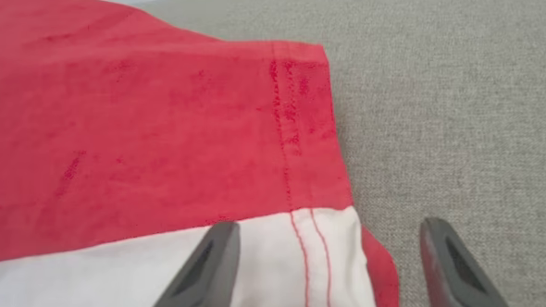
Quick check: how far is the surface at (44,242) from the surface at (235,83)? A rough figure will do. The distance is about 8cm.
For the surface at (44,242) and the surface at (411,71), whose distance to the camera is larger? The surface at (411,71), by depth.
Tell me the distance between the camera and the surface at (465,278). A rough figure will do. 9cm or so.
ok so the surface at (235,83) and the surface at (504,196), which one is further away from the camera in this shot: The surface at (235,83), it's more distant.
